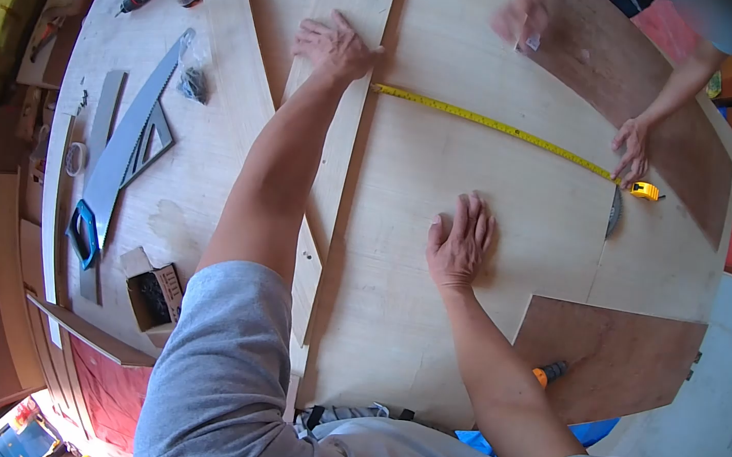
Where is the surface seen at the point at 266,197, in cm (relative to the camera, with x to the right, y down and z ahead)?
(-9.9, -3.0, 30.3)

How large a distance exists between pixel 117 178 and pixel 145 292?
0.881 feet

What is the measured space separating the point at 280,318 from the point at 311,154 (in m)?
0.212

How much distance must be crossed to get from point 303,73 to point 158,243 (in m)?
0.472

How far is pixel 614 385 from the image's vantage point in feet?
2.169

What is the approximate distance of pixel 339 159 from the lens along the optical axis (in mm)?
552

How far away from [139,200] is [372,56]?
571 mm

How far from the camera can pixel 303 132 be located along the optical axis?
356mm

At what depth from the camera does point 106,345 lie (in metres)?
0.686

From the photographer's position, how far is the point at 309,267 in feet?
1.831

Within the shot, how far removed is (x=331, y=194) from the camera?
560mm

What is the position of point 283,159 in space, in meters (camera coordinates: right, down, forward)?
(-0.089, -0.074, 0.327)

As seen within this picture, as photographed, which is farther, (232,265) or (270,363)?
(232,265)

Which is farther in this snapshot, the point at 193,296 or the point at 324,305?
the point at 324,305

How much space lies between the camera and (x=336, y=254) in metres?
0.594

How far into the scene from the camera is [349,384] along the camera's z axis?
0.637 metres

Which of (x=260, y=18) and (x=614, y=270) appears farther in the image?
(x=614, y=270)

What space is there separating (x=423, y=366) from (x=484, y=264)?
0.256 meters

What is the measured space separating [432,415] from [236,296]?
0.653m

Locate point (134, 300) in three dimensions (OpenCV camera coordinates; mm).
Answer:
(-509, 159, 546)

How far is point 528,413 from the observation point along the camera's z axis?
0.280 m

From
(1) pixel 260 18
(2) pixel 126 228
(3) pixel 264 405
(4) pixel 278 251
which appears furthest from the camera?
(2) pixel 126 228

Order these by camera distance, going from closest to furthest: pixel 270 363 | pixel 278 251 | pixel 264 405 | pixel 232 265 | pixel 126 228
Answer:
1. pixel 264 405
2. pixel 270 363
3. pixel 232 265
4. pixel 278 251
5. pixel 126 228
